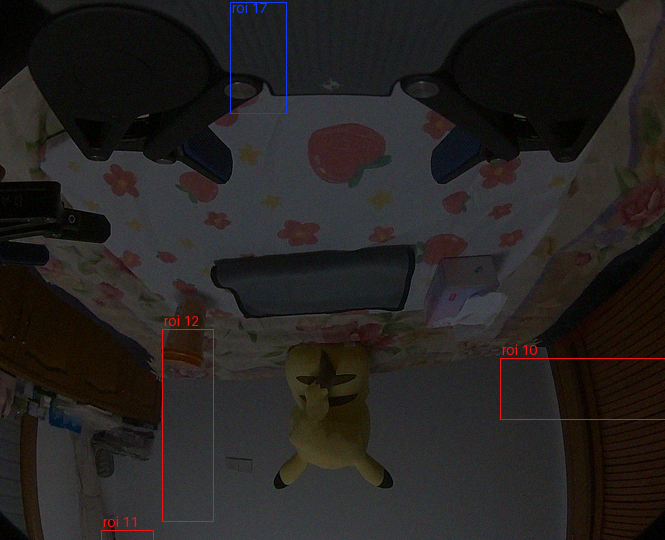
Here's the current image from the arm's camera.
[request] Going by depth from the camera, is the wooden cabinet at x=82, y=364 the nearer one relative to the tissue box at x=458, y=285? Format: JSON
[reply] {"value": false}
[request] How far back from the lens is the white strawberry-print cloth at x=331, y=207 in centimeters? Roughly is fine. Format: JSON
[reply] {"value_cm": 36}
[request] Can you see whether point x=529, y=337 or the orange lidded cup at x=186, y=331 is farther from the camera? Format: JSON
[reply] {"value": "point x=529, y=337"}
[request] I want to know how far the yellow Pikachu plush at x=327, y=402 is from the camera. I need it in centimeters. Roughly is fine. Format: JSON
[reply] {"value_cm": 69}
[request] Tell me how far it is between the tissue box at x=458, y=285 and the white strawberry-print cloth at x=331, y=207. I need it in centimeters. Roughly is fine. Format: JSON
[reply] {"value_cm": 22}
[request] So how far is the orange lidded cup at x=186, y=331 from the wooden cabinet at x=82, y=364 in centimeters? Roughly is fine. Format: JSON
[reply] {"value_cm": 118}
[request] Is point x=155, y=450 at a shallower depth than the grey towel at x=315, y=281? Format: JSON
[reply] {"value": false}
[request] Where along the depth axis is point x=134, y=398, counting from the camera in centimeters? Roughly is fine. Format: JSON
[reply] {"value_cm": 141}
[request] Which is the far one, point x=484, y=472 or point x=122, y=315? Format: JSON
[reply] {"value": "point x=484, y=472"}
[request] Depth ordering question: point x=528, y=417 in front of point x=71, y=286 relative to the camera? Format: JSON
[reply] {"value": false}
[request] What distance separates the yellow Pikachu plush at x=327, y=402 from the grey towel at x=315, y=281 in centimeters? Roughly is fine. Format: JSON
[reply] {"value_cm": 40}
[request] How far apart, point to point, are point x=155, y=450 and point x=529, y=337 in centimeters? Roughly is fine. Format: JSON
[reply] {"value_cm": 213}
